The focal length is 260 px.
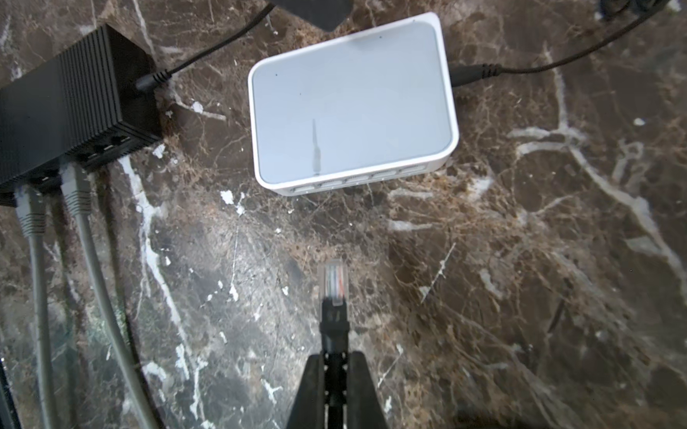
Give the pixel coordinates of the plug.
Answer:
(334, 284)

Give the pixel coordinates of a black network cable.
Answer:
[333, 330]

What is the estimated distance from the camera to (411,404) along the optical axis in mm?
134

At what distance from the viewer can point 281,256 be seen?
6.10 inches

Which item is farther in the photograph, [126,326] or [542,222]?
[126,326]

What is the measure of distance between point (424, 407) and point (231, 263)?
13.1 centimetres

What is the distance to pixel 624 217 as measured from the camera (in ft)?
0.42

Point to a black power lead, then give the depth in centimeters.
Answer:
(471, 73), 14.0 centimeters

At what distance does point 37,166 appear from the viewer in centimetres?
16.5

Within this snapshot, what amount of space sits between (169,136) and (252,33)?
0.09 meters

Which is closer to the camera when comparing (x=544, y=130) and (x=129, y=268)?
(x=544, y=130)

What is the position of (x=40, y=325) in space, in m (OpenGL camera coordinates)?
(-0.201, -0.069, -0.165)

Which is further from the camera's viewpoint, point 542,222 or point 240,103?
point 240,103

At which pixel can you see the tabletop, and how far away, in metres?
(529, 270), 0.131 metres

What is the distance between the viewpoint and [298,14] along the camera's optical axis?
0.371ft

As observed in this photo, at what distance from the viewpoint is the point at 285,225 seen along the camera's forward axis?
15.6cm

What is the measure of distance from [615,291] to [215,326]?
0.21 meters

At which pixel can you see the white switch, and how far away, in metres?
[351, 105], 0.133 metres

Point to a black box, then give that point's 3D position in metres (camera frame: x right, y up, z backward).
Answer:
(57, 109), at (-0.185, 0.063, -0.163)

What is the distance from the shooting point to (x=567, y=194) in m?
0.13

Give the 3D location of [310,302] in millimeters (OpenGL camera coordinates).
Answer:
(-19, -48, -149)

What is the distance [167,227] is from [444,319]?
7.04 inches

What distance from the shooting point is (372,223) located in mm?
147
